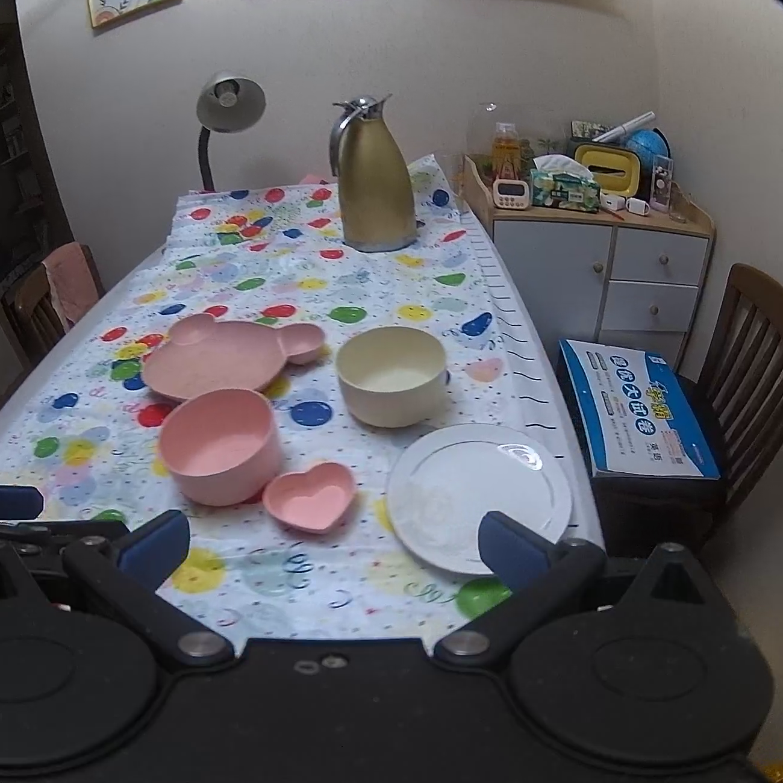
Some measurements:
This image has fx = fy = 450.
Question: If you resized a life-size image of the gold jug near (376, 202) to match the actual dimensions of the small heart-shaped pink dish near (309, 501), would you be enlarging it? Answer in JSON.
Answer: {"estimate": "no"}

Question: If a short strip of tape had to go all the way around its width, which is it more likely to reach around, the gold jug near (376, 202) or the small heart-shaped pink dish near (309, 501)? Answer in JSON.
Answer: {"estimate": "the small heart-shaped pink dish"}

